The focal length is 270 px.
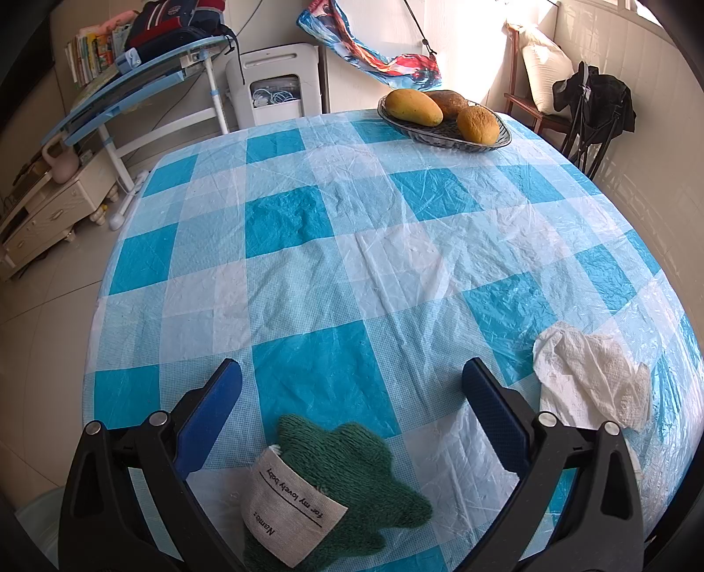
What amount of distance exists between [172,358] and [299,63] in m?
1.093

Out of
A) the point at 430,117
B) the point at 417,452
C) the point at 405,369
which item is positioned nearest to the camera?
the point at 417,452

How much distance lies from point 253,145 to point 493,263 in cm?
23.6

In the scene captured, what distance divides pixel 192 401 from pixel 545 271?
0.199m

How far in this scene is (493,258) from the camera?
0.487ft

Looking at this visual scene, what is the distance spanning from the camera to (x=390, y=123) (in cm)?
22.9

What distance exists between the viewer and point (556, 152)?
0.243 meters

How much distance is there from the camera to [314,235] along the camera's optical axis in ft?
0.521

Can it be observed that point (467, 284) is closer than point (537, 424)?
No

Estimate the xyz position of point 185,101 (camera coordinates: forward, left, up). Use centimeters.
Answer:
(87.5, 77.4, 86.2)

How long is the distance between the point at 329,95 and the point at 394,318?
3.673ft

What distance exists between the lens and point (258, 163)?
211mm

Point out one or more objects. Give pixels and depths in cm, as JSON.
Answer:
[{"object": "cream cloth tag", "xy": [288, 513], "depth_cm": 6.0}]

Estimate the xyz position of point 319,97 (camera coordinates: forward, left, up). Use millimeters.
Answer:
(907, 123, 762)

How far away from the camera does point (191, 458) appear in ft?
0.203

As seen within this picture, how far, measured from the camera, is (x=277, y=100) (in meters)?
0.885

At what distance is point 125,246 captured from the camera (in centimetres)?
16.0
